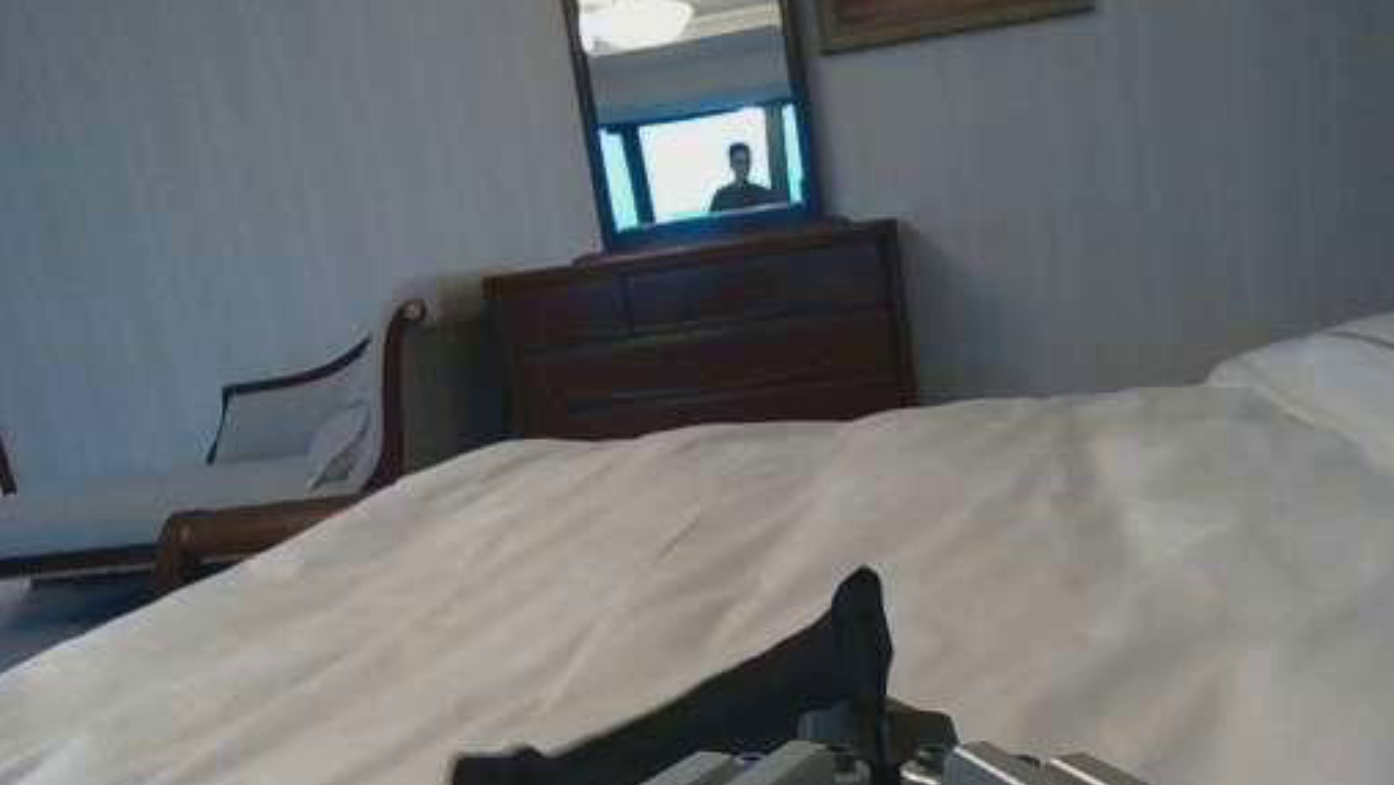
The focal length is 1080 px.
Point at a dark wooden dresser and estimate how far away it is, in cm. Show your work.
Pixel: (766, 325)
Edge pixels: (503, 362), (903, 313)
Apparent size = sqrt((903 - 503)^2 + (362 - 313)^2) = 403 px
Physical size ≈ 112.2 cm
Distance from the camera = focal length * physical size / apparent size = 1080 * 112.2 / 403 = 300.7 cm
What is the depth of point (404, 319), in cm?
278.0
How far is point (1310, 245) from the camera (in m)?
3.182
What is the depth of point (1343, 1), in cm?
302.7
